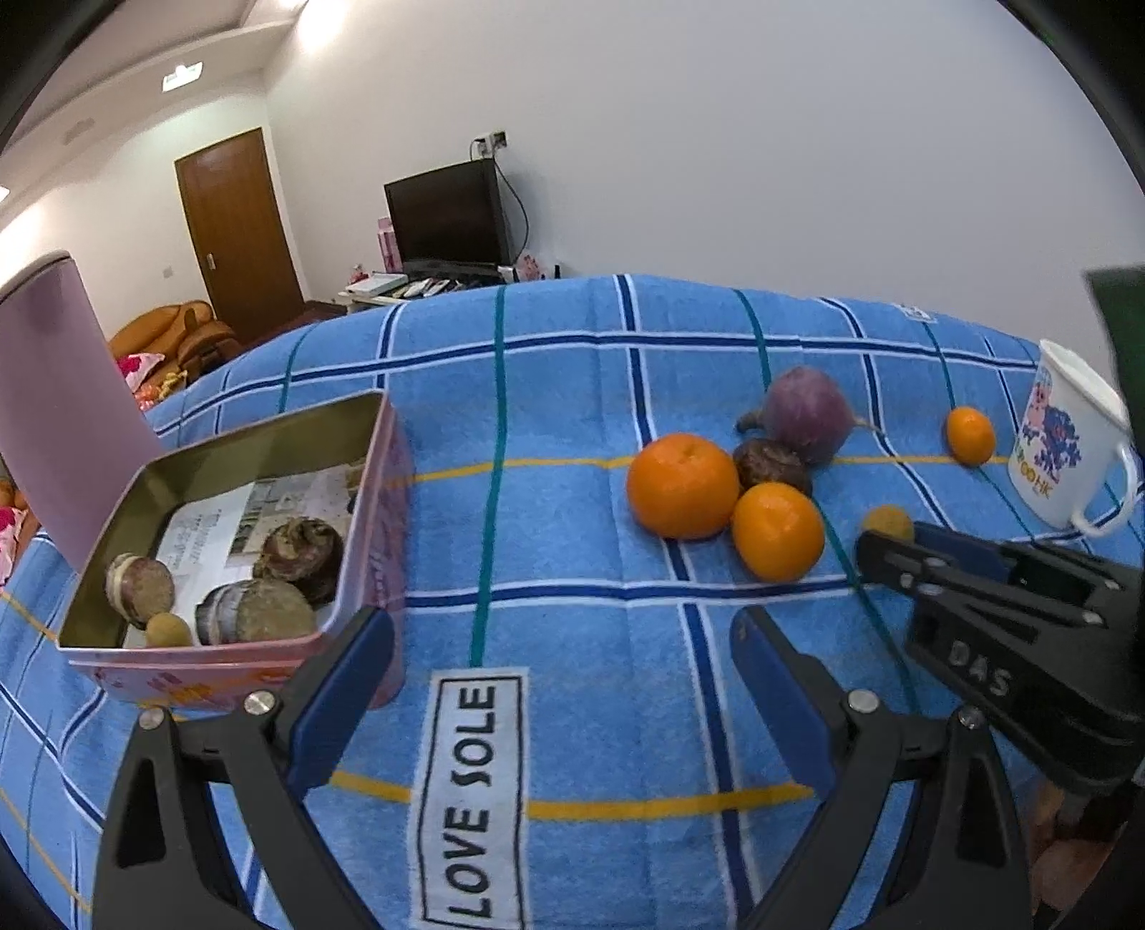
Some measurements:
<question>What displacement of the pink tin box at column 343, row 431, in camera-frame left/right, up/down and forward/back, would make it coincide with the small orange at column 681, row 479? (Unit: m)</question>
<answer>0.171 metres to the right, 0.030 metres down, 0.061 metres back</answer>
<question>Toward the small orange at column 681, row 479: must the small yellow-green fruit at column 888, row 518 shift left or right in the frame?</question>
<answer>left</answer>
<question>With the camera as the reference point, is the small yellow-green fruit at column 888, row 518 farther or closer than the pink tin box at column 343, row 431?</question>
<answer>closer</answer>
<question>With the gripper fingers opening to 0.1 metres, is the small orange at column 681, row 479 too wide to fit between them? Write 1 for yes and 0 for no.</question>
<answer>0</answer>
